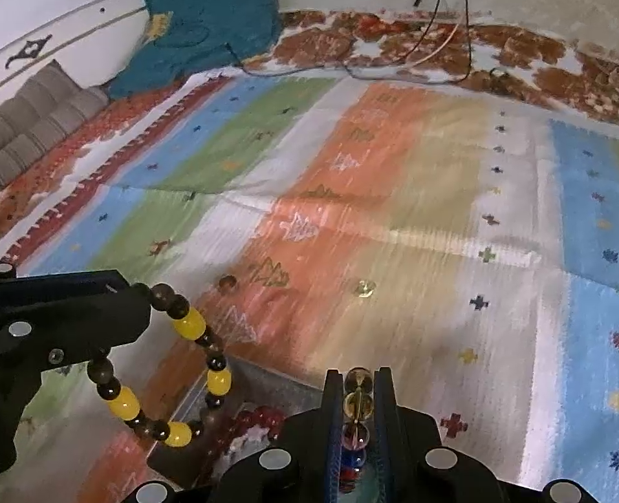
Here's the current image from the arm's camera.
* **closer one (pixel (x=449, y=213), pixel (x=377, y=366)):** Pixel (x=377, y=366).
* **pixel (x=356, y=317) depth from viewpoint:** 0.327 m.
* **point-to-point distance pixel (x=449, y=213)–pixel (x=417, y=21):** 0.720 m.
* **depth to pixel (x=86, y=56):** 0.869 m.
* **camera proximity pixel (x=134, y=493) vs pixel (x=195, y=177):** Pixel (x=134, y=493).
